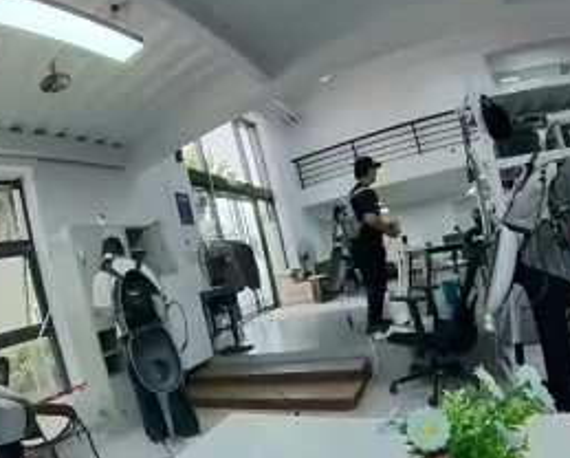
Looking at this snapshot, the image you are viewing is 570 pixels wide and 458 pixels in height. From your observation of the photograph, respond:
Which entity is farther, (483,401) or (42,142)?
(42,142)

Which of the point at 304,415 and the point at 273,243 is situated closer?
the point at 304,415

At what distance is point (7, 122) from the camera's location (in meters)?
2.398

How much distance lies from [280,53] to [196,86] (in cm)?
80.9

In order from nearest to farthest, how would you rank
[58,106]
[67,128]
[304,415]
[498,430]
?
[498,430], [304,415], [58,106], [67,128]

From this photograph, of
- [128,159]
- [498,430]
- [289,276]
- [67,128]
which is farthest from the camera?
[289,276]

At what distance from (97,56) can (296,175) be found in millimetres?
4645

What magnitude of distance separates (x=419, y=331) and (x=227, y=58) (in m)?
2.389

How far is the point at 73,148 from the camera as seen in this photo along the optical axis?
313.0 cm

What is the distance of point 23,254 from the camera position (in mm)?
2624

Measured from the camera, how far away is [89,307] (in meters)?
2.401

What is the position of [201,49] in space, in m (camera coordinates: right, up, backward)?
(-0.602, 1.463, -2.654)

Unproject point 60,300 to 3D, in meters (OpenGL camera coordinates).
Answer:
(-1.966, -0.523, -2.481)

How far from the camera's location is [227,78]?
3185mm

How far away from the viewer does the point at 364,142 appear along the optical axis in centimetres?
709.3

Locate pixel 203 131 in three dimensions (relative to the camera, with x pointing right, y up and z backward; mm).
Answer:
(-787, 1015, -3434)

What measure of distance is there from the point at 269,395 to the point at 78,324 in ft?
5.780

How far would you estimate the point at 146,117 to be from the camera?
3.348 m

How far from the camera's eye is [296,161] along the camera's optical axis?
6.939 meters

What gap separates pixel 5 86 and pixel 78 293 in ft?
5.722

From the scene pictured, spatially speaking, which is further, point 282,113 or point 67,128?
point 282,113

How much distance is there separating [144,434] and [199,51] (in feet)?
10.288

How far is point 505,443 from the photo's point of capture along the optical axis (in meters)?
0.242
